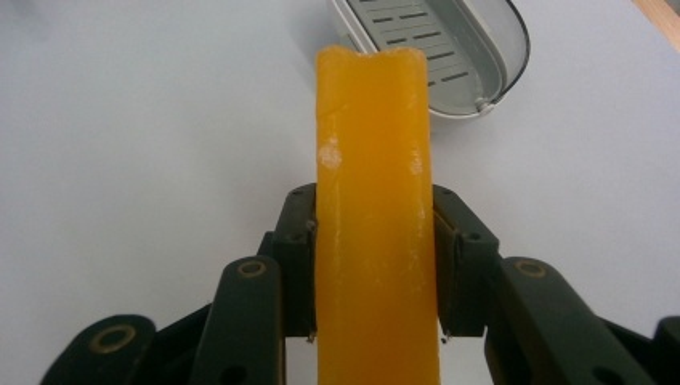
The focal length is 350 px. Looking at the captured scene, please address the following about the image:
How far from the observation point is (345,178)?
3.43 inches

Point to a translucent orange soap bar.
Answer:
(376, 217)

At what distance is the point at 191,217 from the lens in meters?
0.207

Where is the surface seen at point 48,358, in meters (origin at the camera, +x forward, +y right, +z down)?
(0.181, -0.152, 0.087)

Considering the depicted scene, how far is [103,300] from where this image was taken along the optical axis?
7.50 inches

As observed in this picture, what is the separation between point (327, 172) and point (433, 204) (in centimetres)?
2.9

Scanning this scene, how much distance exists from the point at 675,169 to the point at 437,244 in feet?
0.900

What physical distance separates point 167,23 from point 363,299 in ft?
0.796

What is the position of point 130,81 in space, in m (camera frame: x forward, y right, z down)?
(0.224, -0.135, -0.072)

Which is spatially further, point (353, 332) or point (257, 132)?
point (257, 132)

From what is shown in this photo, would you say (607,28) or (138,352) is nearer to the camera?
(138,352)

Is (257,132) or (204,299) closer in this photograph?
(204,299)

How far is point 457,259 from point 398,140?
3.2cm

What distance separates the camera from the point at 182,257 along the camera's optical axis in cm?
20.0

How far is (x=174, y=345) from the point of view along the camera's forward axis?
0.207 ft

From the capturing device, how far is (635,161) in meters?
0.248

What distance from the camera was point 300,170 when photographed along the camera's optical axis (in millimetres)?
220

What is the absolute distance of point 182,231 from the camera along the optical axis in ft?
0.669
